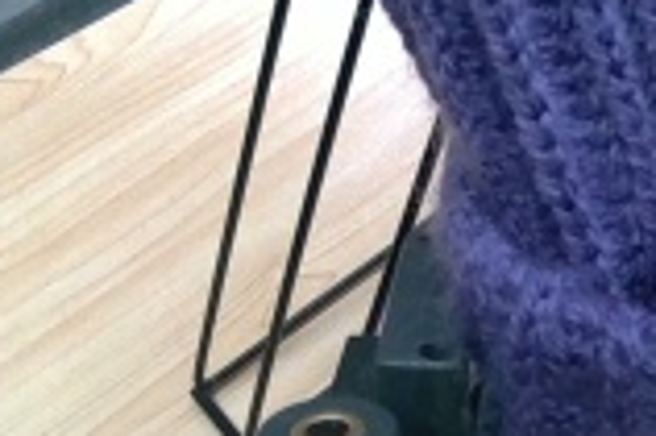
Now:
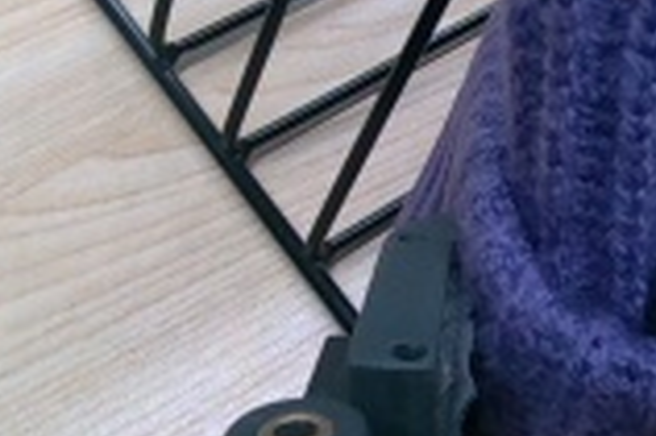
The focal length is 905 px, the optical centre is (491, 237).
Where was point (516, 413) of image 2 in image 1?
on the gripper
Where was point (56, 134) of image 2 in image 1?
out of view
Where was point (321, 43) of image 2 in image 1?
hidden
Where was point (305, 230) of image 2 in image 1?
out of view
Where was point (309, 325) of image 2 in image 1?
out of view
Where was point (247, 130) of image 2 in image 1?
out of view
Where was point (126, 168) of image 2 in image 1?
out of view
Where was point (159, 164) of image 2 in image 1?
out of view
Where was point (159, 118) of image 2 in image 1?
out of view
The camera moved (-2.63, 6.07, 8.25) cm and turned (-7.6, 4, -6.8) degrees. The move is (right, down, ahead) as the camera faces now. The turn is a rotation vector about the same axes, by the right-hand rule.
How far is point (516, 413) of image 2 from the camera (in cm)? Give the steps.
In image 1: it moves with the camera, so can't triangulate
Depth ~ 8.7 cm
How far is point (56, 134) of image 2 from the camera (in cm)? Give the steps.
In image 1: out of view, so can't triangulate
Depth ~ 19.8 cm
